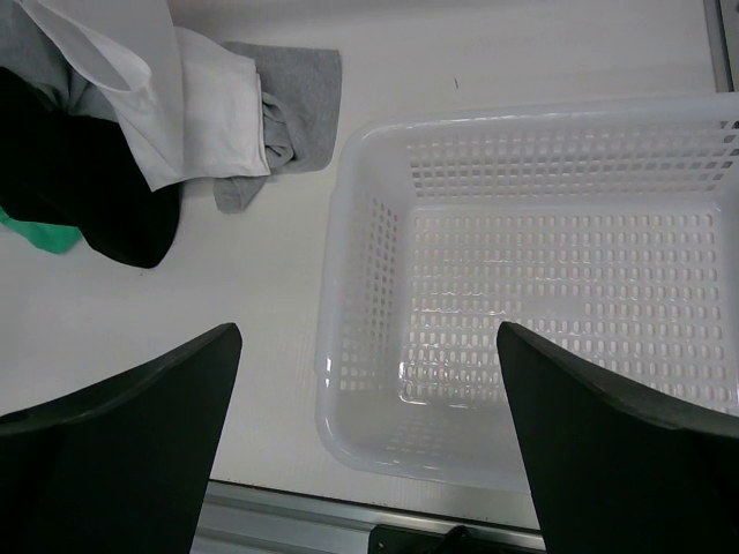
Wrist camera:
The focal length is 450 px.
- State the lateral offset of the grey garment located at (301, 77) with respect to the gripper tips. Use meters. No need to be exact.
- Left: 0.08 meters.
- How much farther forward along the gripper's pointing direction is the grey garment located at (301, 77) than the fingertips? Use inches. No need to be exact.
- About 16 inches.
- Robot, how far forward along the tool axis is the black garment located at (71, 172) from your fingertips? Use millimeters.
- About 271 millimeters.
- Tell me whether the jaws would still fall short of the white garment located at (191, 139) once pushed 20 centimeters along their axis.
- Yes.
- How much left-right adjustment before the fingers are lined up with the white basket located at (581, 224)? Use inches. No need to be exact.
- Right: 7 inches.
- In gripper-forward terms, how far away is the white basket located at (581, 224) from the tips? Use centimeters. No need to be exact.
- About 21 centimeters.
